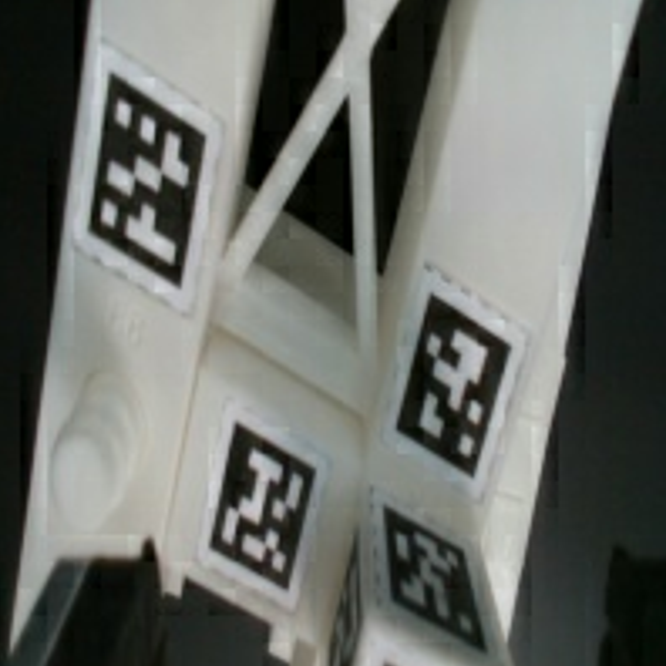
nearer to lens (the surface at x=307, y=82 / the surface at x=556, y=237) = surface at x=556, y=237
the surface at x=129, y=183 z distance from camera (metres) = 0.111
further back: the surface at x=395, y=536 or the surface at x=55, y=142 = surface at x=55, y=142
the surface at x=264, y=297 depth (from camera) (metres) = 0.124
